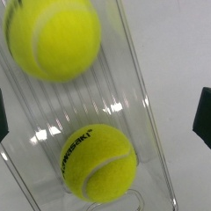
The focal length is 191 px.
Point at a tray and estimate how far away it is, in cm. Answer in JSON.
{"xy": [99, 96], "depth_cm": 19.2}
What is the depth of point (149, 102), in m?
0.203
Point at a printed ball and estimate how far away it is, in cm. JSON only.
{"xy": [99, 162], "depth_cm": 13.7}
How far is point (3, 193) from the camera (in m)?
0.203
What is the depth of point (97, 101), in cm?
19.3
